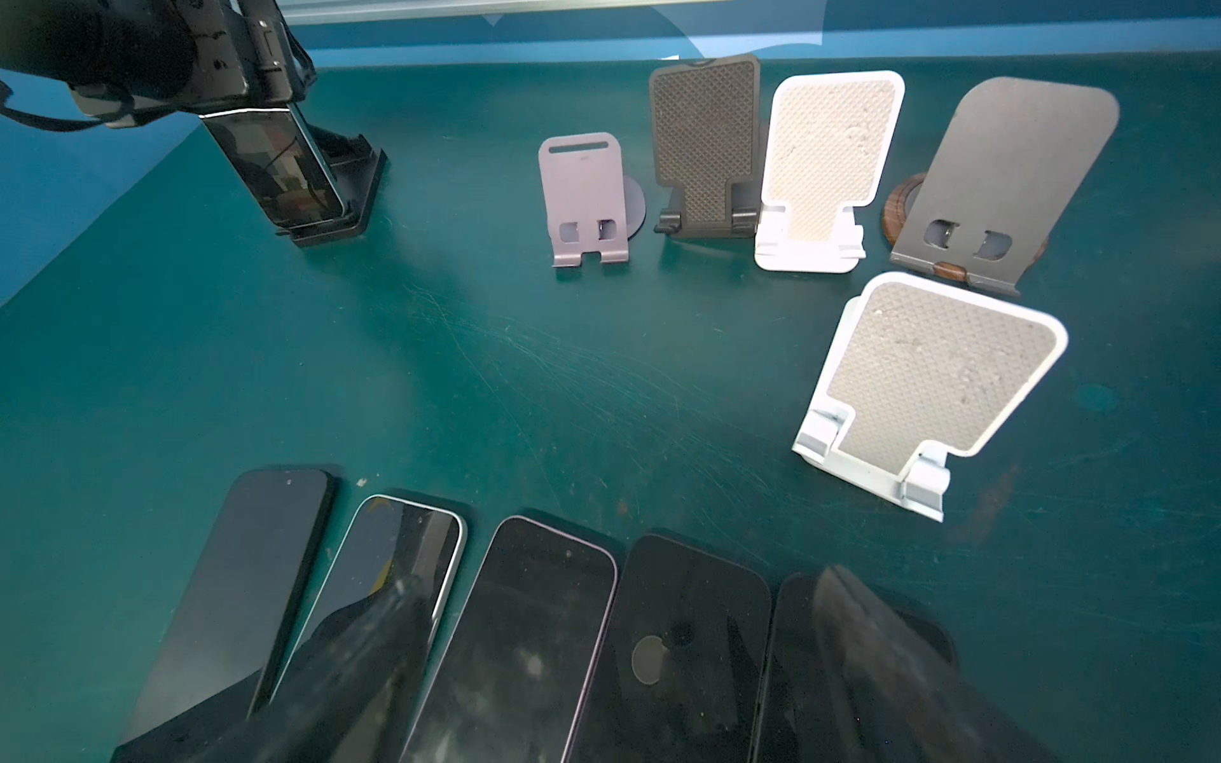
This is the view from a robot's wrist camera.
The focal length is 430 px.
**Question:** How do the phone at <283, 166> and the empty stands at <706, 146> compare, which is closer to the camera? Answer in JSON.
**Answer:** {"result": "empty stands"}

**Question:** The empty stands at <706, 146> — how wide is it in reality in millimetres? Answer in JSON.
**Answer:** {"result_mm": 70}

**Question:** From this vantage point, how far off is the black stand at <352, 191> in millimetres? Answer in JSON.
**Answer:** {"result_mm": 409}

